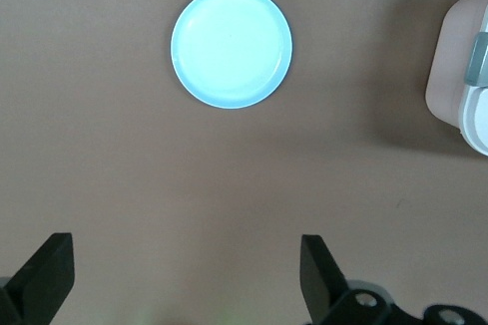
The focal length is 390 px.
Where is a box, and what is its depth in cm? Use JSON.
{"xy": [486, 82], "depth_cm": 46.3}
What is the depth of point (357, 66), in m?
0.618
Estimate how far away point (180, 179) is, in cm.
65.7
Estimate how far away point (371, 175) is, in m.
0.655
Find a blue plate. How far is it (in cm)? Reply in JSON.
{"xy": [233, 46], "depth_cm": 60.7}
